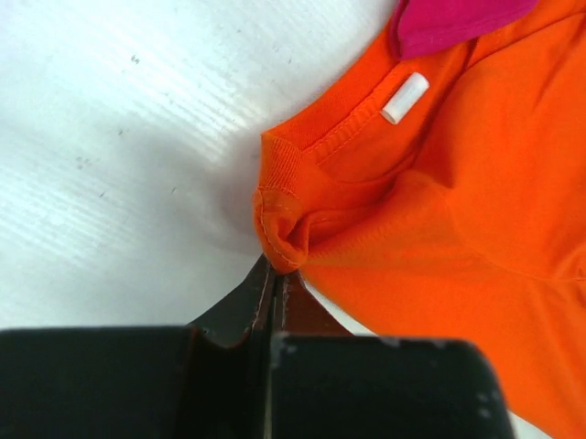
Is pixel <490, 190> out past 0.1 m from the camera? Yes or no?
yes

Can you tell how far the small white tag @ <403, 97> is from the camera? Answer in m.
0.174 m

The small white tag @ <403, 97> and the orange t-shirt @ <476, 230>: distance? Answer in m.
0.083 m

